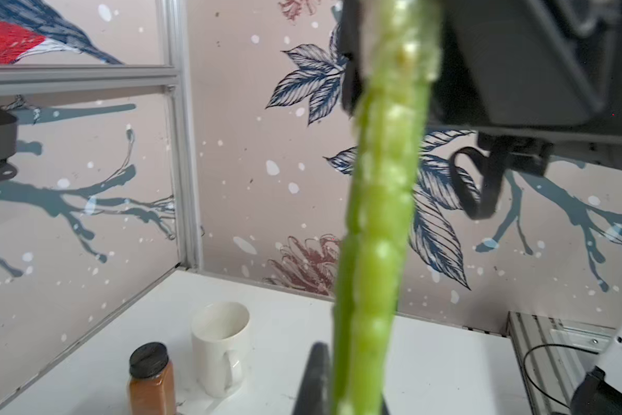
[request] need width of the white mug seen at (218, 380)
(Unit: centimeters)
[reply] 7.5
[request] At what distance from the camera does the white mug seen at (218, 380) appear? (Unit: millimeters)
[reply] 487
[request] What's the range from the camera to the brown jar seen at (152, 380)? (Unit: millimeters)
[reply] 421
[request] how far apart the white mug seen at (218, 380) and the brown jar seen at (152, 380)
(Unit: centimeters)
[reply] 9.6
